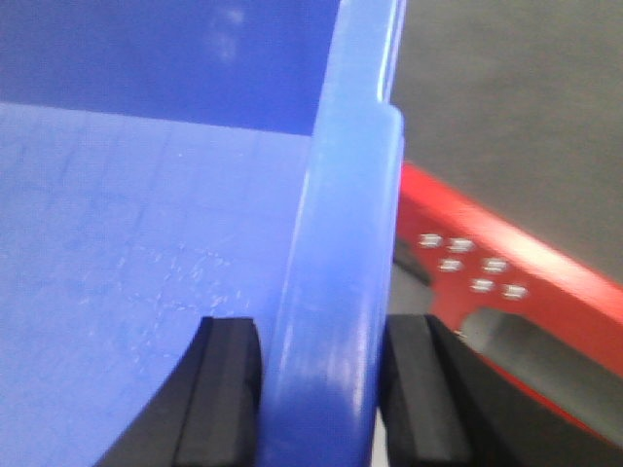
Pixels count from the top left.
### camera to the conveyor at pixel [516, 108] distance pls
Report lengths in cm. Reply in plain English.
Somewhere near 59.9cm.

### camera to the surface at [300, 394] distance pls
Report lengths in cm. Reply in plain English.
Somewhere near 9.1cm.

### camera to the surface at [337, 388] distance pls
Report lengths in cm. Reply in plain English.
Somewhere near 9.1cm.

